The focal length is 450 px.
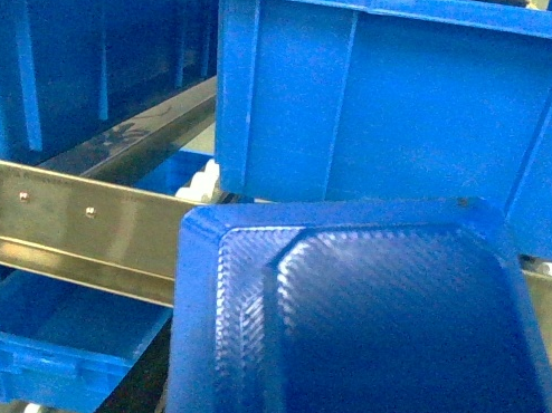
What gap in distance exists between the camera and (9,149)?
0.33 m

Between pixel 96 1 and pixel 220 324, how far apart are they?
1.285 feet

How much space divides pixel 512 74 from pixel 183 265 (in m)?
0.28

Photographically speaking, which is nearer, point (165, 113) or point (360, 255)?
point (360, 255)

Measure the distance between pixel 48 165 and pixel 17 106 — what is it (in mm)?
68

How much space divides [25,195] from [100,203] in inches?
2.50

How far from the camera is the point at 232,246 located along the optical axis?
0.245 ft

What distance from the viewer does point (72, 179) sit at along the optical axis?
349 millimetres

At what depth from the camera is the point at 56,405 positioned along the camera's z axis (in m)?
0.74

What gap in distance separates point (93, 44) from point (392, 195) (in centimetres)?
28.4

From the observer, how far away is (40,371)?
2.327 ft

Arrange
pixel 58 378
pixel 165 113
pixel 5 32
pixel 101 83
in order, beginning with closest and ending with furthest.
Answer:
pixel 5 32
pixel 101 83
pixel 165 113
pixel 58 378

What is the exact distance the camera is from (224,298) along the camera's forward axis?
71mm

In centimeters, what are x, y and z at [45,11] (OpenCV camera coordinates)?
(-16.8, -14.3, 32.8)

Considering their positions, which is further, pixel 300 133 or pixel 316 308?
pixel 300 133

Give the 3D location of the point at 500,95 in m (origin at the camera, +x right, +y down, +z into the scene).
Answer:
(0.143, -0.071, 0.285)

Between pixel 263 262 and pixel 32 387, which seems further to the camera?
pixel 32 387

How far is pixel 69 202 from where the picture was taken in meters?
0.35

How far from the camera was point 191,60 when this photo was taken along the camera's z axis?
0.62m

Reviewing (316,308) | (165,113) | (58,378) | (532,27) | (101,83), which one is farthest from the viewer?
(58,378)

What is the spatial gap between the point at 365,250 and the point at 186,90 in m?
0.59

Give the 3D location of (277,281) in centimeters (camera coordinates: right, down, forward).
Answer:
(0.0, 1.2, 7.2)

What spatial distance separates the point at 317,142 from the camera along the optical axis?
327 millimetres
